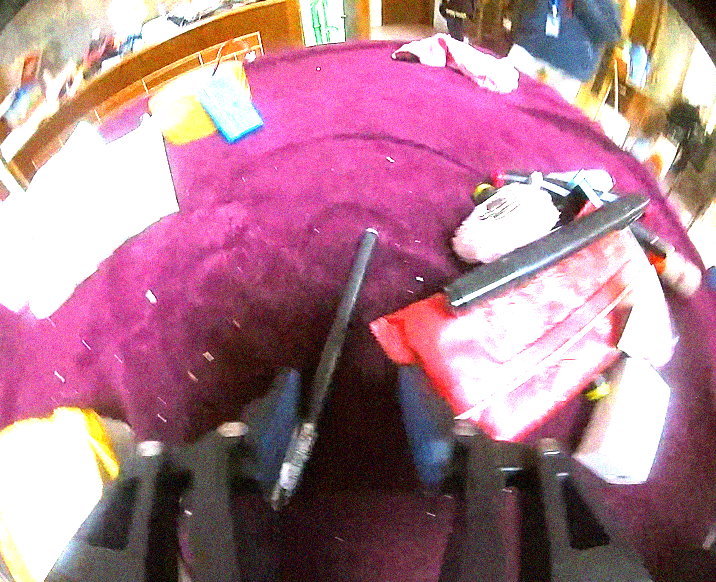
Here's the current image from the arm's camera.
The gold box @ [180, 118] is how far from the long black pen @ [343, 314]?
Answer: About 23.4 cm
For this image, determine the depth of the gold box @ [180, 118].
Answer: About 19.3 cm
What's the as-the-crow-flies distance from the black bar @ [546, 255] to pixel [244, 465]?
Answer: About 13.2 cm
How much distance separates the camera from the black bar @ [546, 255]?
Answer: About 10.3 cm
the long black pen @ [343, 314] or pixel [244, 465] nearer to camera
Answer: Pixel [244, 465]
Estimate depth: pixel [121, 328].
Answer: About 12.9 cm
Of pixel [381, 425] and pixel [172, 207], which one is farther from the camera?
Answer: Pixel [172, 207]
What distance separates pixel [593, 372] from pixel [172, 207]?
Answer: About 25.9 cm
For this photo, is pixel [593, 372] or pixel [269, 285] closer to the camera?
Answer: Pixel [593, 372]
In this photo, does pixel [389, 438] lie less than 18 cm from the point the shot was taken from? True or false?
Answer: True
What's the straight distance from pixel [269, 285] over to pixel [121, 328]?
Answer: About 9.8 cm
